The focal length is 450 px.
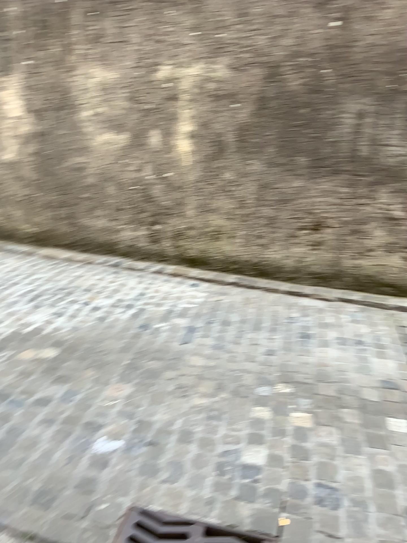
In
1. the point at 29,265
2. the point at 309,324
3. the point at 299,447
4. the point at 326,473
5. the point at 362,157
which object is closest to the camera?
the point at 326,473

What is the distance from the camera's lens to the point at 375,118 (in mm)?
3035

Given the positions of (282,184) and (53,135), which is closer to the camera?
(282,184)

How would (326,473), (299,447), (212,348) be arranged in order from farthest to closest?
1. (212,348)
2. (299,447)
3. (326,473)

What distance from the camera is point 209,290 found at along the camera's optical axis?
3402 mm

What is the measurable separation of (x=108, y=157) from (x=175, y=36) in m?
1.09

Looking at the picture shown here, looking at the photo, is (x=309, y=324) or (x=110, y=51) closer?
(x=309, y=324)

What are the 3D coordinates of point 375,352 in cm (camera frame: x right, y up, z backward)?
(98, -47, -259)

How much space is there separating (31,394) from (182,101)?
7.85 feet

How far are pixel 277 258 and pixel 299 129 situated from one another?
0.96 meters

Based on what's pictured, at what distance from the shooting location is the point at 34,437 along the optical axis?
75.5 inches

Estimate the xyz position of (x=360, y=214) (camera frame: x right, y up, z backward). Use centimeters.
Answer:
(111, 40, -321)

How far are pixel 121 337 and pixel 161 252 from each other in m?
1.27

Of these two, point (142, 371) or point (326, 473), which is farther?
point (142, 371)

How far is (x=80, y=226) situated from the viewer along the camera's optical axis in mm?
4094

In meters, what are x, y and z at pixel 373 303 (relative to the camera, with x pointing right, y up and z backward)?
(1.20, -0.24, -3.20)

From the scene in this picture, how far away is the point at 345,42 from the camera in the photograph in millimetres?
2996

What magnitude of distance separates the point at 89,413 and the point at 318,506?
41.5 inches

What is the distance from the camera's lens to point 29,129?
403 cm

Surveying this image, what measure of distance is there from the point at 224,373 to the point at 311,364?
1.59 feet

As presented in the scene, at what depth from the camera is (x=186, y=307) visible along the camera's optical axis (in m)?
3.12

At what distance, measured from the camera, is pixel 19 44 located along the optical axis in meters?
3.86

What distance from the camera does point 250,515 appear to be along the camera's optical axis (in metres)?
1.57
